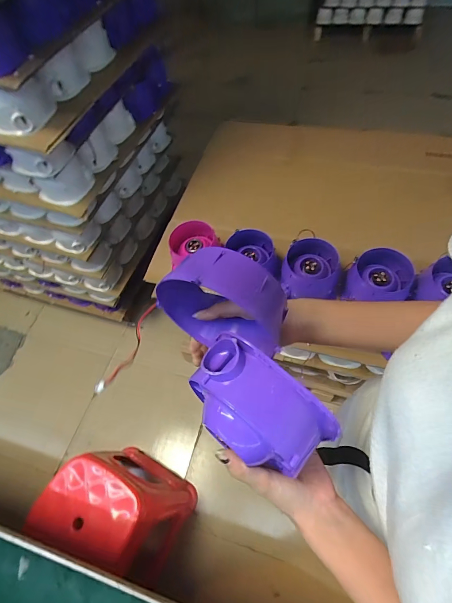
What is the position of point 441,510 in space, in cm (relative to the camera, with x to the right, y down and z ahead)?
(12.3, 11.9, 17.9)

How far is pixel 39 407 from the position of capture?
58.59 inches

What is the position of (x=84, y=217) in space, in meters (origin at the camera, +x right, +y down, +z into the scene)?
(-0.399, -0.237, 0.881)

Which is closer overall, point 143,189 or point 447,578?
point 447,578

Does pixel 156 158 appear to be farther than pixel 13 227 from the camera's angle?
Yes

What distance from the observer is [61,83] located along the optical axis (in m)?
0.732

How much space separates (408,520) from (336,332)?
0.640 ft

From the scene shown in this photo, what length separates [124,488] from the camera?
0.809 metres

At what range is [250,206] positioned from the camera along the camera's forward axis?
3.568 feet

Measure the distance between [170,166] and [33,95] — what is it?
2.694 feet

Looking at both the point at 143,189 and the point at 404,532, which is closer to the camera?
the point at 404,532

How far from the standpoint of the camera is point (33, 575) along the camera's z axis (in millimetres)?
475

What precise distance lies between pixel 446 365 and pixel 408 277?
543 millimetres

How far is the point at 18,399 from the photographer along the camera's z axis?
1.469 meters

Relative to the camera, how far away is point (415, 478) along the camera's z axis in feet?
0.665

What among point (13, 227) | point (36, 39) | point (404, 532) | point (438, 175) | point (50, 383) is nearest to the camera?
point (404, 532)

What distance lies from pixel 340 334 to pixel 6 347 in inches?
64.83

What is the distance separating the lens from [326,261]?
723 mm

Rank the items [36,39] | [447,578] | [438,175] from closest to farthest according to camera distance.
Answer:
[447,578] < [36,39] < [438,175]

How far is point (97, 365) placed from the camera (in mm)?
1551

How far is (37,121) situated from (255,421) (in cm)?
79.4

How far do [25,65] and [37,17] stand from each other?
23.9 centimetres

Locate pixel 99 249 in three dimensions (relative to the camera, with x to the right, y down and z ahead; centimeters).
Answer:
(-45.5, -18.9, 112.7)
